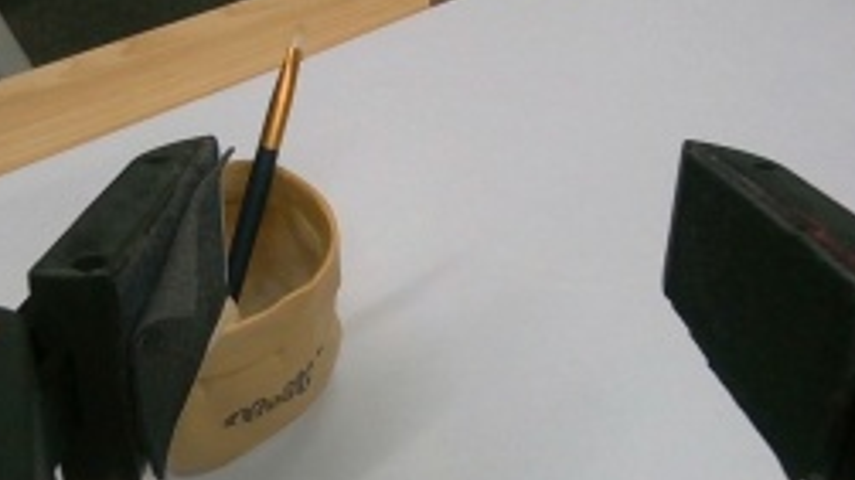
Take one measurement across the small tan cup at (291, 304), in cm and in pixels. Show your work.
Actual span ≈ 9.0 cm
Endpoints: (230, 458), (329, 211)
Span in the image = √((329 - 230)² + (458 - 211)²) = 266 px
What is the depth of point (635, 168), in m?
0.382
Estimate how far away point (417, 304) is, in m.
0.310
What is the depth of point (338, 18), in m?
0.498
